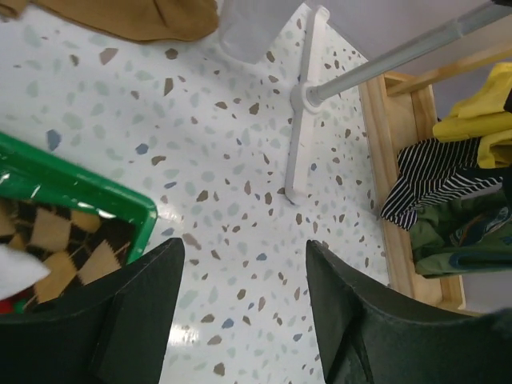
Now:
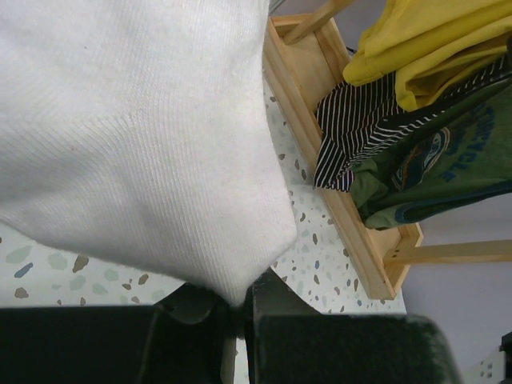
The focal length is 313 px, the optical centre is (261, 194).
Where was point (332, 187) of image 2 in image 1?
[395, 221]
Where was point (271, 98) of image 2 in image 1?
[363, 133]
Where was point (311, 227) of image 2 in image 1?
[366, 251]
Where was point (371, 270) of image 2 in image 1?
hidden
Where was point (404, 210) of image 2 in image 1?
[460, 256]
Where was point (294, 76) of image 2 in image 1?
[389, 120]
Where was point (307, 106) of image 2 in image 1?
[393, 148]
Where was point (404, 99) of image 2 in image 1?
[484, 160]
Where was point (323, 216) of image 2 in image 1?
[378, 246]
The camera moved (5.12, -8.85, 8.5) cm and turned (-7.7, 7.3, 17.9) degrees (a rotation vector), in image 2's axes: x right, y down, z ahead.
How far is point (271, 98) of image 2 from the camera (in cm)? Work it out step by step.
In image 1: (363, 133)
Lens distortion: small
Corrected for the turn = (363, 133) rotated by (7.7, -7.3, -17.9) degrees = (294, 68)
Disparity in y = 68 - 98 = -30 px
Pixels from centre = 68 - 194 = -126 px
Depth = (focal length * move down - pixels from centre * move ahead) / disparity = (313 * (-8.85) - (-126) * 8.5) / (-30) = (-2770.05 - (-1071)) / (-30) = -1699.05 / (-30) = 56.6 cm
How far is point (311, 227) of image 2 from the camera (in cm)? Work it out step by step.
In image 1: (366, 251)
Lens distortion: small
Corrected for the turn = (366, 251) rotated by (7.7, -7.3, -17.9) degrees = (328, 180)
Disparity in y = 180 - 227 = -47 px
Pixels from centre = 180 - 194 = -14 px
Depth = (focal length * move down - pixels from centre * move ahead) / disparity = (313 * (-8.85) - (-14) * 8.5) / (-47) = (-2770.05 - (-119)) / (-47) = -2651.05 / (-47) = 56.4 cm
